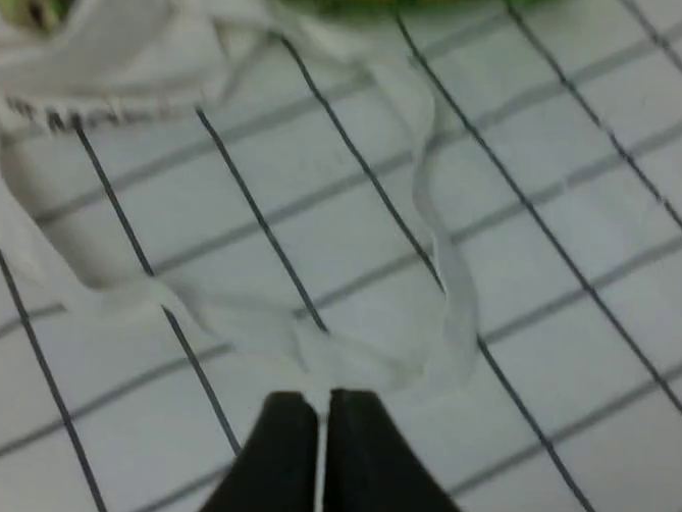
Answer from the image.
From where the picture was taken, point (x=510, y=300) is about 332 mm away.
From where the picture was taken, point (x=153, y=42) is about 344 mm away.
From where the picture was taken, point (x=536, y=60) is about 380 mm away.
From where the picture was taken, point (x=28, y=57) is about 325 mm away.
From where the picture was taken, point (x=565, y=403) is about 316 mm away.
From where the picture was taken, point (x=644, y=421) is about 315 mm away.
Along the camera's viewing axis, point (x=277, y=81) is 368 mm out.
